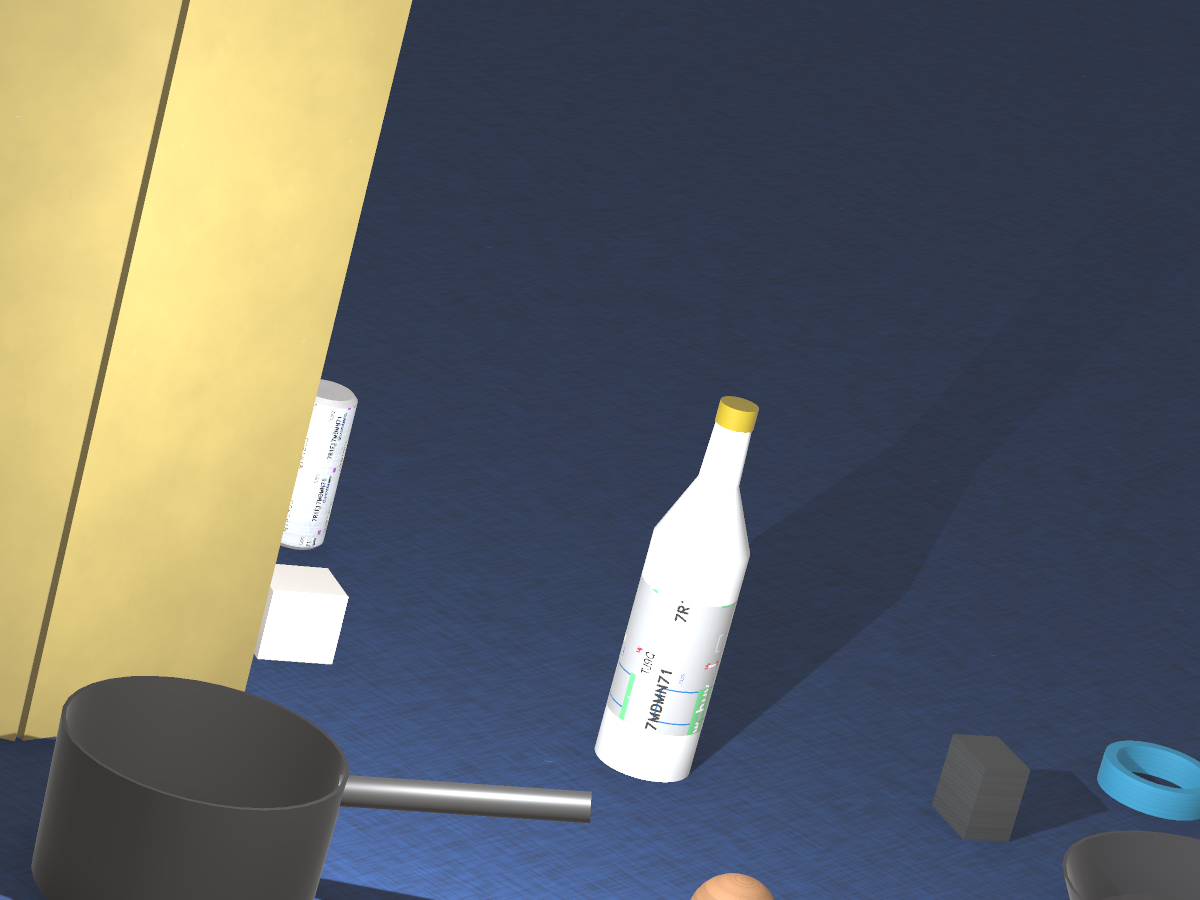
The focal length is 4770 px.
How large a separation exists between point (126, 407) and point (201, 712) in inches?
8.84

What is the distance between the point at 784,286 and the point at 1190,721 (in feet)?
3.300

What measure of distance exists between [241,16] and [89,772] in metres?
0.536

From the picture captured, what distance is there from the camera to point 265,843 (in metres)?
3.181

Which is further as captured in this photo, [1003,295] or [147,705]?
[1003,295]

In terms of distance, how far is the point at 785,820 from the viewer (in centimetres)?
365.6

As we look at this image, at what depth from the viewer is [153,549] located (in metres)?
3.459

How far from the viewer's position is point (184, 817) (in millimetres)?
3157

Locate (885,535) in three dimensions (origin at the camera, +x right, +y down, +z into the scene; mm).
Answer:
(258, 77, 4305)

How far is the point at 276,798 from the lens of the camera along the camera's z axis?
3343mm

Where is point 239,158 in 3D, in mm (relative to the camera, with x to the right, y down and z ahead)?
(-253, -205, 3354)

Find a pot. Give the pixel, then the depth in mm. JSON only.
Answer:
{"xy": [220, 764], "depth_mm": 3355}

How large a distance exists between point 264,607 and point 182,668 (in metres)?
0.080

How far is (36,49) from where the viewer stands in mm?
3265

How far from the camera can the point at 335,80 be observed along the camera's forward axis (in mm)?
3385

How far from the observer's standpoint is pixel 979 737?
3739 millimetres

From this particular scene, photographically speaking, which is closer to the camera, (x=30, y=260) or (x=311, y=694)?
(x=30, y=260)

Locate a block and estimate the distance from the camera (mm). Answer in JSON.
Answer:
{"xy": [980, 788], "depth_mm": 3691}

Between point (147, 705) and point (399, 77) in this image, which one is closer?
point (147, 705)
